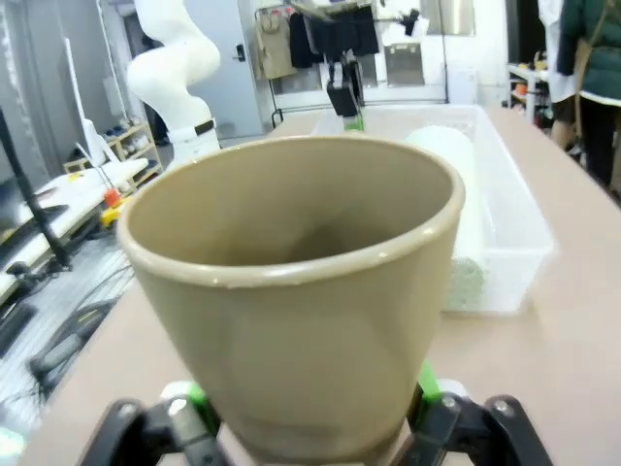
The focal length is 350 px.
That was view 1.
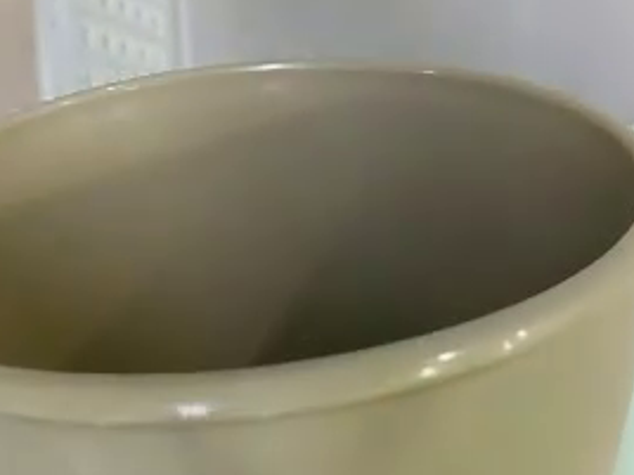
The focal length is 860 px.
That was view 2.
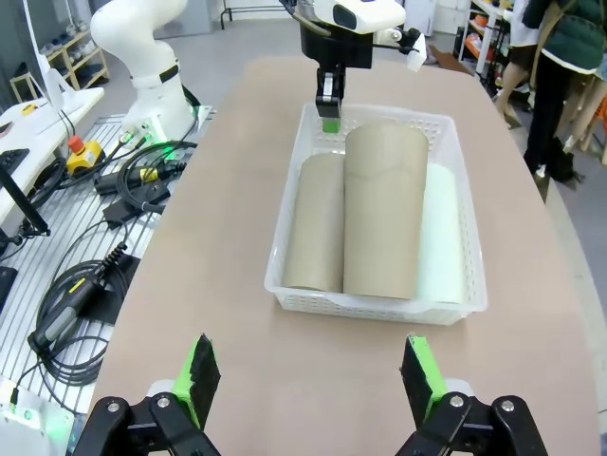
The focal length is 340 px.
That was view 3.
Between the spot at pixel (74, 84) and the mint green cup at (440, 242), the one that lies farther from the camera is the spot at pixel (74, 84).
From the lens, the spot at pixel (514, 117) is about 83.0 in away.
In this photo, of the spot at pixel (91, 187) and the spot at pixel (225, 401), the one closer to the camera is the spot at pixel (225, 401).
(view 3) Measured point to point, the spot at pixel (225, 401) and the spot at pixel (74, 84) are 123.2 in apart.
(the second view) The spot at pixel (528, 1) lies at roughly 10.5 in from the camera.
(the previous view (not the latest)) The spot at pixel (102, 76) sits 8.4 in from the camera.
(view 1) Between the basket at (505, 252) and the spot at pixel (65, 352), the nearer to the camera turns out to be the basket at (505, 252).
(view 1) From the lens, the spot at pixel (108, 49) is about 103.5 in away.
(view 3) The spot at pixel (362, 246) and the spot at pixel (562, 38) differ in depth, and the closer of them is the spot at pixel (362, 246).
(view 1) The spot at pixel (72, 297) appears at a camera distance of 23.7 in.
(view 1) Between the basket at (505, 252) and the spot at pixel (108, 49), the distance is 146.9 in.
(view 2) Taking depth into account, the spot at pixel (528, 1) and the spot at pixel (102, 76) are 5.4 in apart.
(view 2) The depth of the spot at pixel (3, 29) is 11.5 in.
